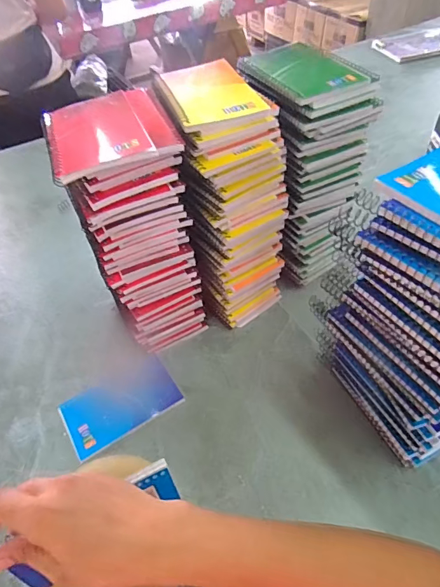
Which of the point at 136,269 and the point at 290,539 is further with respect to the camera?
the point at 136,269

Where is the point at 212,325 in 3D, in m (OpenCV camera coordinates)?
(-0.010, 0.043, 0.559)

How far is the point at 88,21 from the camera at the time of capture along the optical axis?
80.11 inches

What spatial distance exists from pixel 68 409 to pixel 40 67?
1.582 metres

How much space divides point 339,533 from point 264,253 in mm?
322

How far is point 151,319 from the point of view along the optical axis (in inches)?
19.62

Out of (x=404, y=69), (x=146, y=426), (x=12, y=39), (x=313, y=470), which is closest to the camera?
(x=313, y=470)

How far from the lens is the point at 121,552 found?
242 mm

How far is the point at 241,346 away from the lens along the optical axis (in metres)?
0.536

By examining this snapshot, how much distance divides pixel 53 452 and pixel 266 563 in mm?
299

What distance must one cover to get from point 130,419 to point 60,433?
8.2 centimetres

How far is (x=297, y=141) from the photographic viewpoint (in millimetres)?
422

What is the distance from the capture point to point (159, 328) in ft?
1.685

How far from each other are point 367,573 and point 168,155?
349 millimetres

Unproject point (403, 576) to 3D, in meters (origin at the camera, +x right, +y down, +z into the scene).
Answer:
(0.111, 0.172, 0.247)

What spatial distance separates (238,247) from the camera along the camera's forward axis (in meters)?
0.469

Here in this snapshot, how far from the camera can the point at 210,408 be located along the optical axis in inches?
18.88

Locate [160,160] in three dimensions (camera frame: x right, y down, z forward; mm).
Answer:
(-54, -121, 371)

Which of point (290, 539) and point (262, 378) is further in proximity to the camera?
point (262, 378)

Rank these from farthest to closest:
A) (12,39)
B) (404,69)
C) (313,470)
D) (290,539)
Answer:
(12,39) → (404,69) → (313,470) → (290,539)

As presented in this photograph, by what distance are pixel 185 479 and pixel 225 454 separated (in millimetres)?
49

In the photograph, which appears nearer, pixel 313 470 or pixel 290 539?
pixel 290 539

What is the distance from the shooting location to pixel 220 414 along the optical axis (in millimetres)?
474
